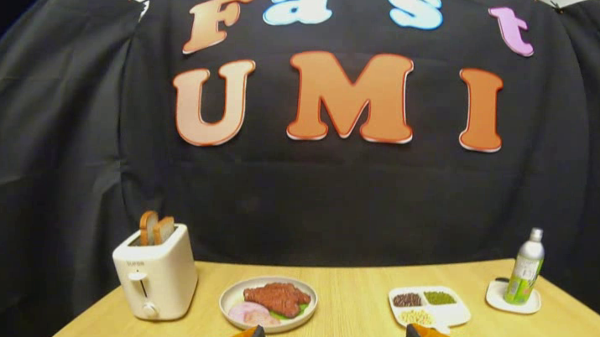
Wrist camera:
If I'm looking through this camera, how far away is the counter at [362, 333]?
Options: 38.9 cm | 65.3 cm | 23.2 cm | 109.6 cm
38.9 cm
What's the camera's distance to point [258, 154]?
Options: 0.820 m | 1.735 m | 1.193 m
0.820 m
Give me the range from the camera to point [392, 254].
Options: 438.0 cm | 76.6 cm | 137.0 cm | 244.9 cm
76.6 cm
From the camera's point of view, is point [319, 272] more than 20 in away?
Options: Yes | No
Yes
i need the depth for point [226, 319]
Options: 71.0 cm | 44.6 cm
44.6 cm
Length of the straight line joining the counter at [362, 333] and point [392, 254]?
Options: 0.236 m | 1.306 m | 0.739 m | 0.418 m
0.418 m
